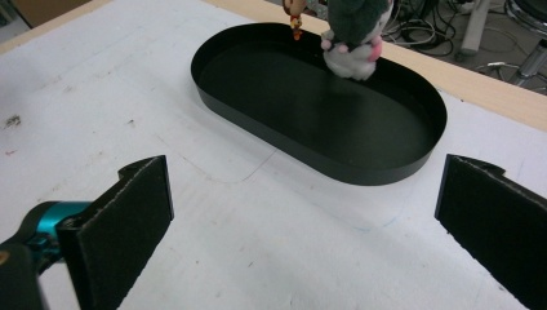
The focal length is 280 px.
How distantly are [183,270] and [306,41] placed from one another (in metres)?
0.30

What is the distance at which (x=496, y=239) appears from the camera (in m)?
0.07

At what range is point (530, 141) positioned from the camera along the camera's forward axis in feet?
0.90

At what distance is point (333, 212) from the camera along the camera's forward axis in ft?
0.81

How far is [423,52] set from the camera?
135.4 centimetres

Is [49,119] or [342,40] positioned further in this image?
[49,119]

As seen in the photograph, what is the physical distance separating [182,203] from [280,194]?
93 millimetres

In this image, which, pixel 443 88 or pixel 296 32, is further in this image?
pixel 443 88

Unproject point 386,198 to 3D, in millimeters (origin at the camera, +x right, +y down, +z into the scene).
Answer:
(102, 38, 249)

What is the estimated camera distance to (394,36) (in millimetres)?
1440

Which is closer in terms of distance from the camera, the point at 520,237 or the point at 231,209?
the point at 520,237

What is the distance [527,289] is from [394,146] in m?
0.23

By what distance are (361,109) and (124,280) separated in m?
0.29

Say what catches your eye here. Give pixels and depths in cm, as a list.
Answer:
- tray (271, 138): 28.3 cm

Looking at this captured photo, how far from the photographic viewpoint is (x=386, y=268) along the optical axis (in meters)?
0.22

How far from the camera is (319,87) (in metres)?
0.34

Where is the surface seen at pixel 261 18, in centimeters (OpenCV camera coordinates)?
(-1.8, -22.3, 45.5)

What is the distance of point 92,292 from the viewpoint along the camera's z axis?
5.8 centimetres
